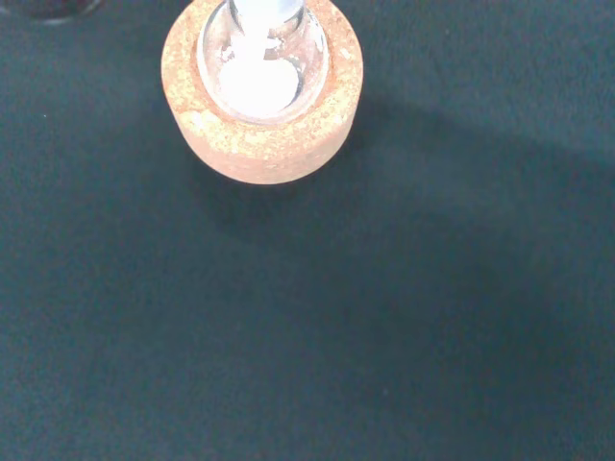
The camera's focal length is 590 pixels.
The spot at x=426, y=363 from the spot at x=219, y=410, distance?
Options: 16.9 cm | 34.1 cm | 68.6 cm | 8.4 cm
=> 8.4 cm
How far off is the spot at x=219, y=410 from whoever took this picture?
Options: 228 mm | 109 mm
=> 228 mm
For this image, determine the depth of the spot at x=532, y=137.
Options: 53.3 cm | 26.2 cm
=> 26.2 cm
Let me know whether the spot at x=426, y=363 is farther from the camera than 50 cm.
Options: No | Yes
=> No
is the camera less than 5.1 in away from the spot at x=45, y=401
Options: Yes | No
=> No
